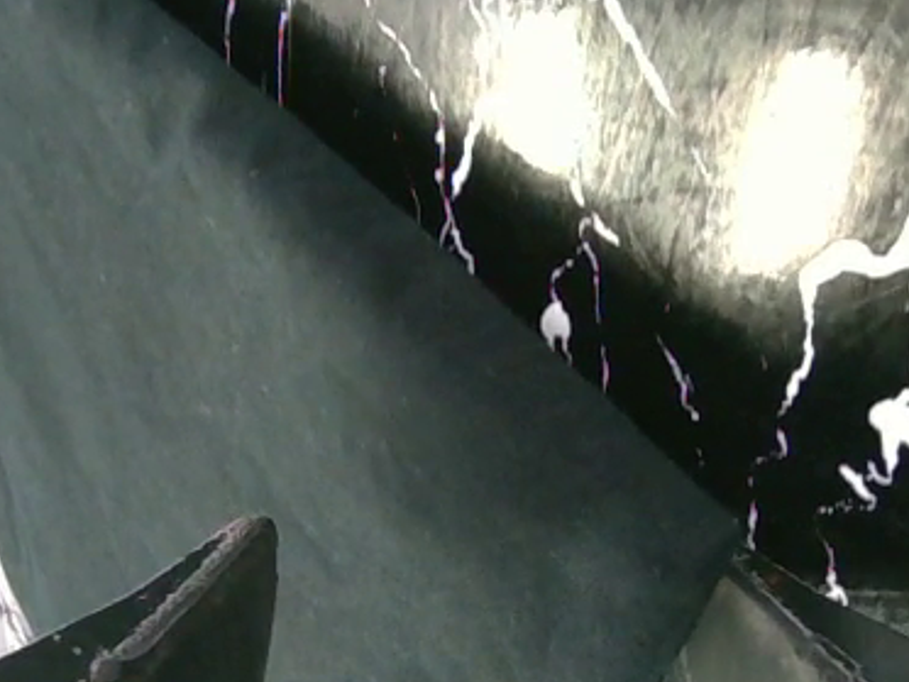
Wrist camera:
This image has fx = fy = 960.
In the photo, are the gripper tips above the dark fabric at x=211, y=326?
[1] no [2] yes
[1]
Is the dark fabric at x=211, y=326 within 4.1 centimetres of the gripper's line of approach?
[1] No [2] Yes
[1]
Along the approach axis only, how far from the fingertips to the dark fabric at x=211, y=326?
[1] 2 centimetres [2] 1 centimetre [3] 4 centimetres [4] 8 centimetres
[4]
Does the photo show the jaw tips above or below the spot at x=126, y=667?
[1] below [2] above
[2]
